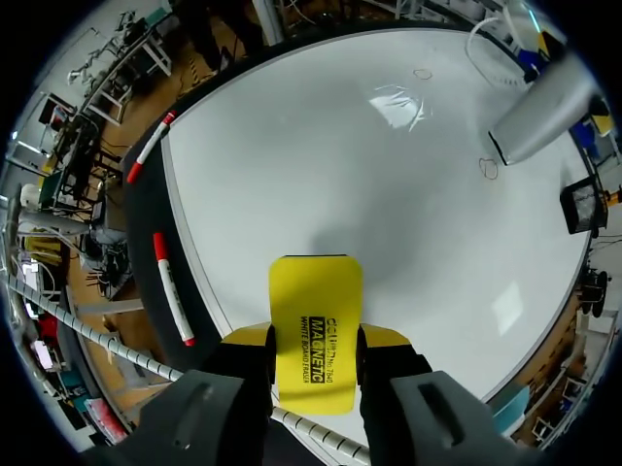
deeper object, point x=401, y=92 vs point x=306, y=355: point x=401, y=92
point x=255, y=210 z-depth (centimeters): 19.5
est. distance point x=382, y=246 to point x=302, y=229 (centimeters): 7.3
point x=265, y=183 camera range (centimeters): 19.7
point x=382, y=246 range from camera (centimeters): 17.5
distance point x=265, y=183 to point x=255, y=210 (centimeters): 3.0
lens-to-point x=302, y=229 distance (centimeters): 18.6
